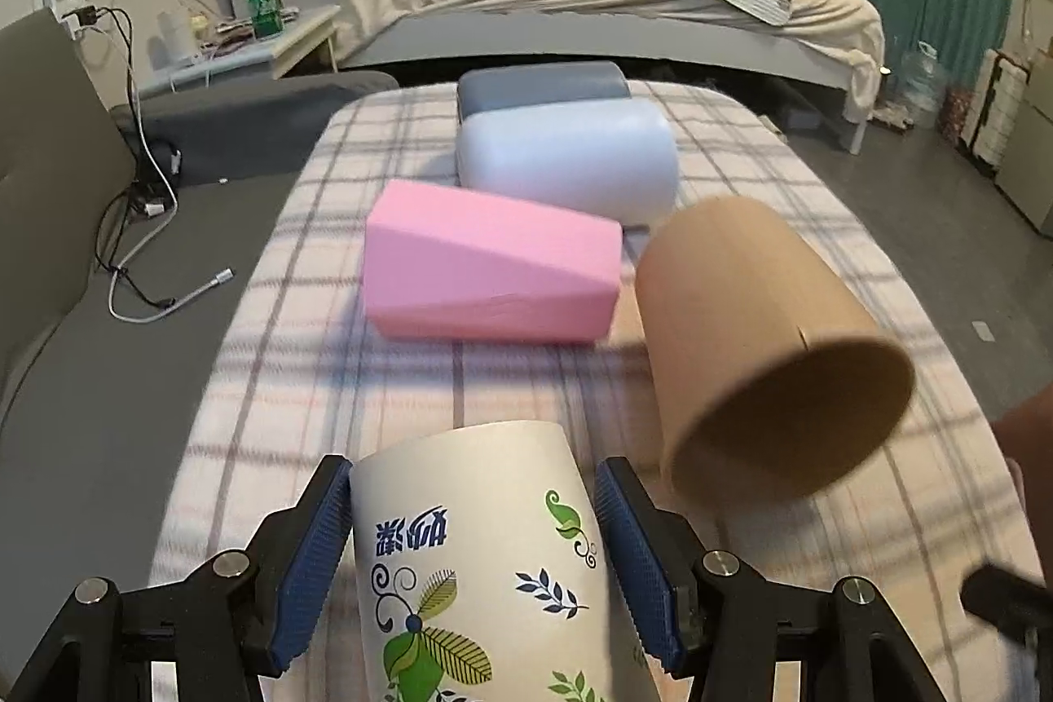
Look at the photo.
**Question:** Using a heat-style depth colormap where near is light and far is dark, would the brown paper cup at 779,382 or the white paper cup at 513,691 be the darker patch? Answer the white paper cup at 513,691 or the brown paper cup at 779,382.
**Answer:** The brown paper cup

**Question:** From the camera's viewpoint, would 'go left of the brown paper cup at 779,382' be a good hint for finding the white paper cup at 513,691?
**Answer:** Yes

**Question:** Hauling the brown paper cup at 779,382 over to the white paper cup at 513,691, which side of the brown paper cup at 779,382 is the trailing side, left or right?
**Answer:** Right

